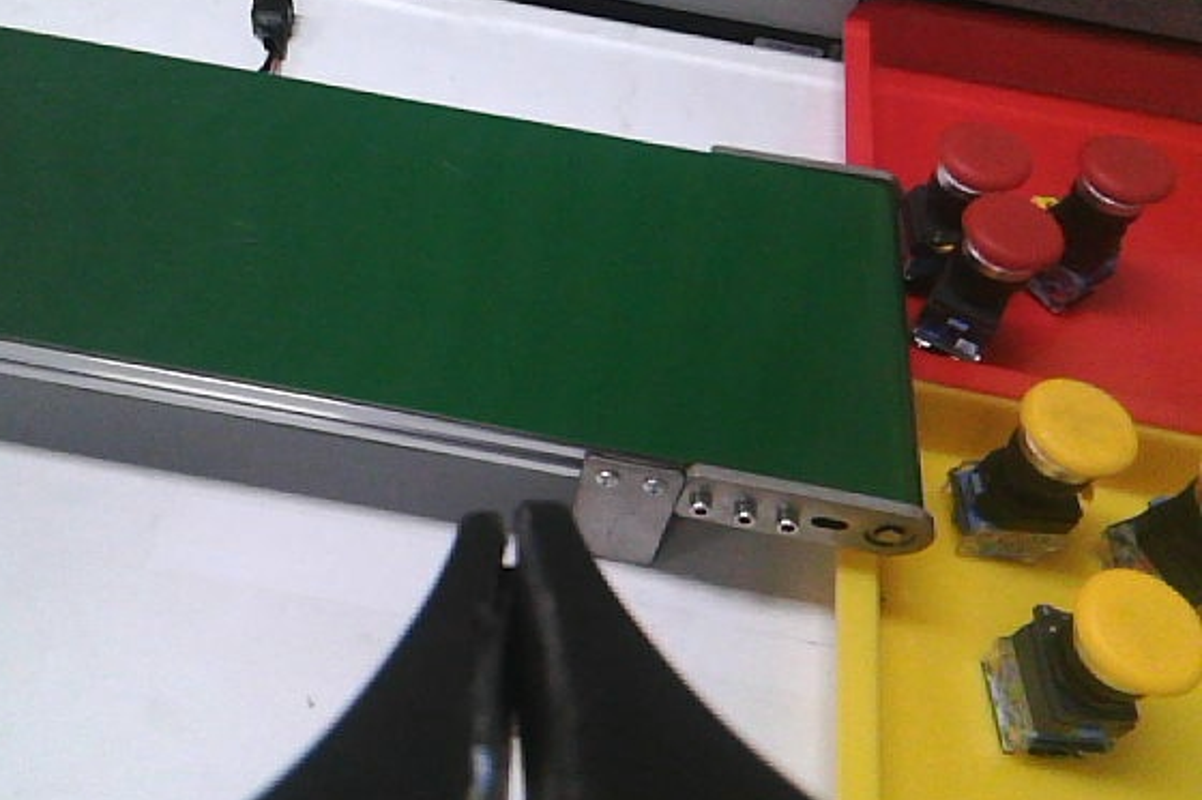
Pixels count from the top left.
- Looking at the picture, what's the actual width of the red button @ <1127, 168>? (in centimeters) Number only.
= 3.6
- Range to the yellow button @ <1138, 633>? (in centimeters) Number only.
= 30.9
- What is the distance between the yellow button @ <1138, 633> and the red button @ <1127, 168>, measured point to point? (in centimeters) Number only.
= 20.7
